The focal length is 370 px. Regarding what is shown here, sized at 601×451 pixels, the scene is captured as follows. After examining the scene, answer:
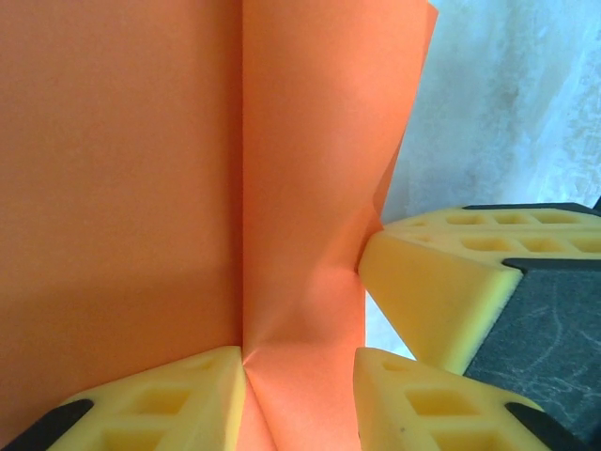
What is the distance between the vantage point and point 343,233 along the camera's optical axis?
9.3 centimetres

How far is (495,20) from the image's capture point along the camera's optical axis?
0.424ft

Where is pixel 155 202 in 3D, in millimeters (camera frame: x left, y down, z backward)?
(26, -5, -69)

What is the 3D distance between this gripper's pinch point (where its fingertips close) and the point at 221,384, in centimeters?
2.6

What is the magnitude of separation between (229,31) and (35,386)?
73 millimetres

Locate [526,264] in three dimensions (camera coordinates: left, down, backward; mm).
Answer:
(-43, 7, -68)

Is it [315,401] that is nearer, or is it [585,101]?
[315,401]

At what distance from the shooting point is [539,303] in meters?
0.07

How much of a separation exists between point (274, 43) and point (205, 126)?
0.02 metres

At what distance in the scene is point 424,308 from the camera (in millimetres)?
81

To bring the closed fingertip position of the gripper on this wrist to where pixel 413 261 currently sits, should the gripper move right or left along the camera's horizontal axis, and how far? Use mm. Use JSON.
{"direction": "right", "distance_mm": 27}

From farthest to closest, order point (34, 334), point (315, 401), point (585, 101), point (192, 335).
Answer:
point (585, 101)
point (315, 401)
point (192, 335)
point (34, 334)

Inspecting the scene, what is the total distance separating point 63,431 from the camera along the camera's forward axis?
0.180 ft

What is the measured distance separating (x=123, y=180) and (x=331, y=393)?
8.7cm

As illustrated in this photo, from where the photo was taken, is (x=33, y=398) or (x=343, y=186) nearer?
(x=33, y=398)

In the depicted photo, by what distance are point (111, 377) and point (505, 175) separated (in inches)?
7.05

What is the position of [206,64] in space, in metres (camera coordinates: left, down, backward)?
(0.016, -0.030, -0.068)

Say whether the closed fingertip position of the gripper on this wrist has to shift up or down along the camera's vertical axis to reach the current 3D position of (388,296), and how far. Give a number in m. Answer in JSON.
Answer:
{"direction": "up", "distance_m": 0.017}

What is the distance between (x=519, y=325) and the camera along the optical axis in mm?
68

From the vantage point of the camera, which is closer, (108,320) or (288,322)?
(108,320)

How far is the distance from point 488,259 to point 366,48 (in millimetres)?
51

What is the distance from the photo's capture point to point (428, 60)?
11.1cm

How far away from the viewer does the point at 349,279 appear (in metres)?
0.10

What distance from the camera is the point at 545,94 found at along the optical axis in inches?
7.05

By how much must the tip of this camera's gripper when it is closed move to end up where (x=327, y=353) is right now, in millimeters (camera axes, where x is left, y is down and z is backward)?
(-9, 2, -13)

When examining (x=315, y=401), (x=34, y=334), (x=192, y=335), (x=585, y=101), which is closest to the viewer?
(x=34, y=334)

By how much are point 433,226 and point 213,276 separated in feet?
0.19
